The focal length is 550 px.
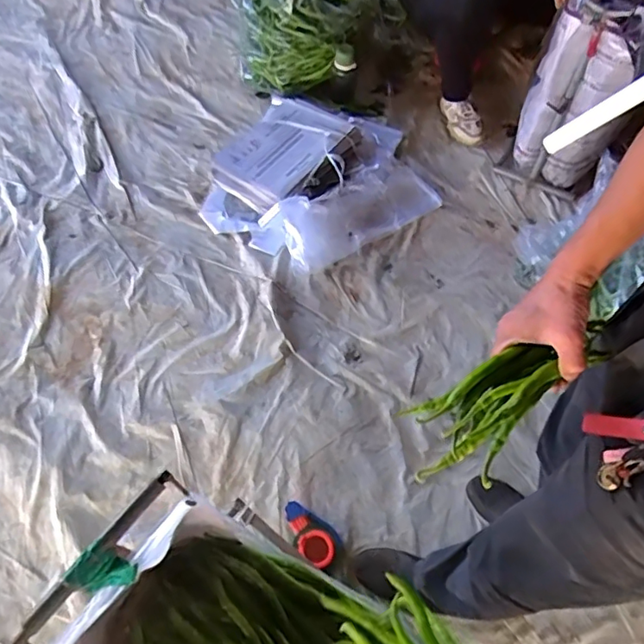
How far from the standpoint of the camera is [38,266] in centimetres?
150.3

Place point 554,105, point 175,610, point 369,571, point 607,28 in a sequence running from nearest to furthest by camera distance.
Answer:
point 175,610 < point 369,571 < point 607,28 < point 554,105

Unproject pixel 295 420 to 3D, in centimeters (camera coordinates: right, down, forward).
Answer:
(-6.3, 23.6, 132.1)

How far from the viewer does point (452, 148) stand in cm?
174.2

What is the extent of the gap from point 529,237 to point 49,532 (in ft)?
4.225

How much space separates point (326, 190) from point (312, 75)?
468 millimetres

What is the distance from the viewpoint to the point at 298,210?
1.523 metres

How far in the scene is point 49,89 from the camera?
1.815 metres

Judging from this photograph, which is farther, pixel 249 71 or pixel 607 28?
pixel 249 71

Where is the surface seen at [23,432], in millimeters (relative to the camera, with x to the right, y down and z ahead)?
(-689, 256, 1278)

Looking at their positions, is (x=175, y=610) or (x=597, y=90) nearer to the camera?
(x=175, y=610)

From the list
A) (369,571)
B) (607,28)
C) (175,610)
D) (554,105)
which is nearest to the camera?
(175,610)

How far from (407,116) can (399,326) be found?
2.654 ft

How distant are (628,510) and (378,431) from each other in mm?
779

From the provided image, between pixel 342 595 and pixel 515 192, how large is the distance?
4.231ft

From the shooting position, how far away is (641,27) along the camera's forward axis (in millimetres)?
1234

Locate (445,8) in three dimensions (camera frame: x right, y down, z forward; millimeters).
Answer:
(347, -885, 1559)

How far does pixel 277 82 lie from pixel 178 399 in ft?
3.665

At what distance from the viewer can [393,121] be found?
1837 millimetres

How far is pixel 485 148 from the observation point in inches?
67.43

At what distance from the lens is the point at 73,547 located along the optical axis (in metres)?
1.149

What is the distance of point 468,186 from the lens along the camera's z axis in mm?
1663
